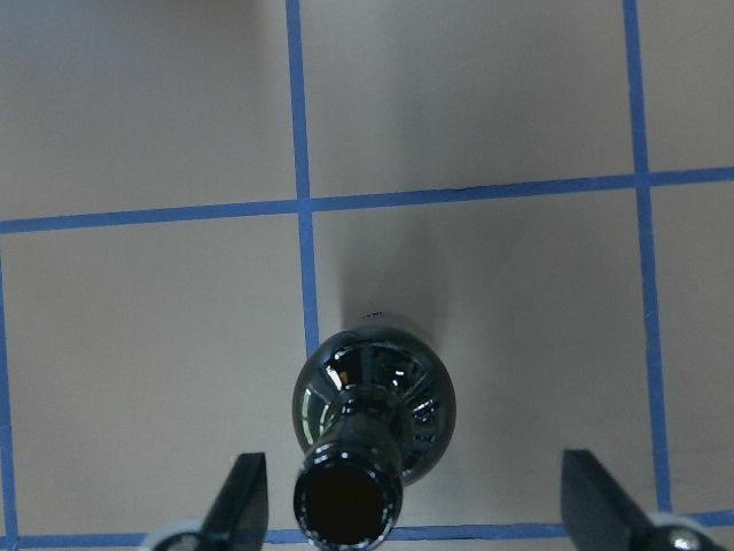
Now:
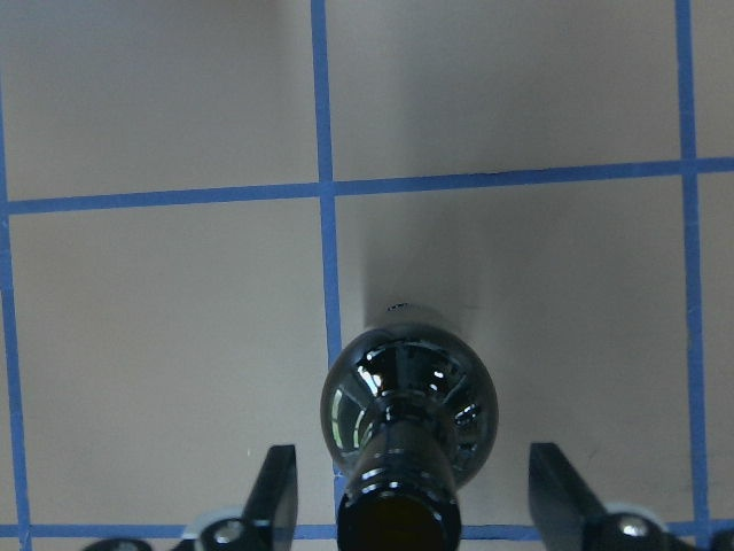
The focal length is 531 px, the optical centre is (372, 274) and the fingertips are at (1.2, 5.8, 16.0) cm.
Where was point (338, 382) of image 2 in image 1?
[308, 382]
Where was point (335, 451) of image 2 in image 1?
[306, 448]
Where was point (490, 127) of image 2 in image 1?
[458, 146]
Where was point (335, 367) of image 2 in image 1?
[305, 368]
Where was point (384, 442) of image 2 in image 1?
[339, 423]
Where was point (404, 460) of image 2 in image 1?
[356, 437]
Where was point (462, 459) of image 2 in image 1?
[422, 450]
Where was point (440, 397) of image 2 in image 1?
[400, 392]
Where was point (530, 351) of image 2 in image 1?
[498, 356]
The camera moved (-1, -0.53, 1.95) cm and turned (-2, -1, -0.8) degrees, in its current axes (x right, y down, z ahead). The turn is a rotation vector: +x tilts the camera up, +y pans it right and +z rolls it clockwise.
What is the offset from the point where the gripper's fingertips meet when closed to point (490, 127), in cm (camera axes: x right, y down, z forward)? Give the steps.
In image 1: (458, 146)
Lens distortion: small
Without the rotation = (458, 146) rotated by (2, 1, 0.8) degrees = (470, 127)
Parallax in x = 470 - 490 = -20 px
Pixels from centre = 470 - 372 = 98 px
Depth = (focal length * move right - pixels from centre * move ahead) / parallax = (531 * (-1) - 98 * 1.95) / (-20) = (-531 - 191.1) / (-20) = -722.1 / (-20) = 36.1 cm
Right of the camera = (x - centre x) * depth / focal length = (490 - 372) * 36.1 / 531 = 8.0 cm
Down from the camera = (y - centre y) * depth / focal length = (127 - 274) * 36.1 / 531 = -10.0 cm
Offset = (right, down, depth) - fingertips = (8.0, -10.0, 36.1) - (1.2, 5.8, 16.0) = (6.8, -15.8, 20.1) cm
Between the fingers? no
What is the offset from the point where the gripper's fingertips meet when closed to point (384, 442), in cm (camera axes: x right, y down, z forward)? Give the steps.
In image 1: (339, 423)
Lens distortion: small
Without the rotation = (339, 423) rotated by (2, 1, 0.8) degrees = (347, 403)
Parallax in y = 403 - 442 = -39 px
Pixels from centre = 403 - 274 = 129 px
Depth = (focal length * move down - pixels from centre * move ahead) / parallax = (531 * (-0.53) - 129 * 1.95) / (-39) = (-281.43 - 251.55) / (-39) = -532.98 / (-39) = 13.7 cm
Right of the camera = (x - centre x) * depth / focal length = (384 - 372) * 13.7 / 531 = 0.3 cm
Down from the camera = (y - centre y) * depth / focal length = (442 - 274) * 13.7 / 531 = 4.3 cm
Offset = (right, down, depth) - fingertips = (0.3, 4.3, 13.7) - (1.2, 5.8, 16.0) = (-0.9, -1.5, -2.3) cm
Between the fingers? maybe
